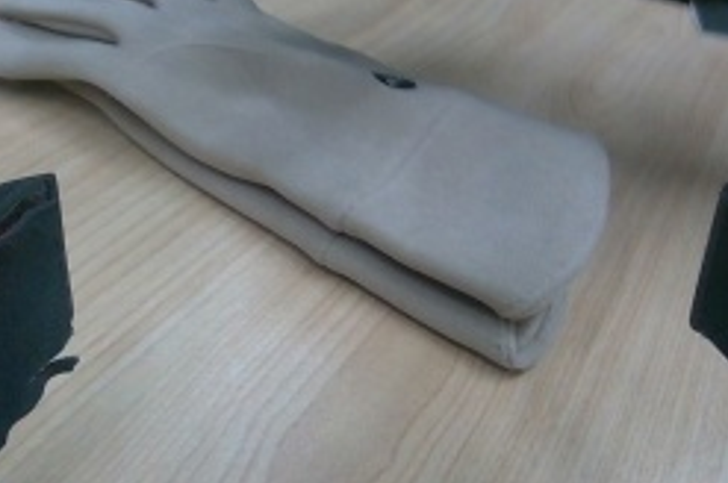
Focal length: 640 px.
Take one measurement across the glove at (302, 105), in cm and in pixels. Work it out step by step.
Actual span ≈ 6.5 cm
Endpoints: (246, 214), (334, 45)
Span in pixels = √((334 − 246)² + (214 − 45)²) = 191 px
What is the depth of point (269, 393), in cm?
15.1
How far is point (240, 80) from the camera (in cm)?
21.3
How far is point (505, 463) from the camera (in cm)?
14.0
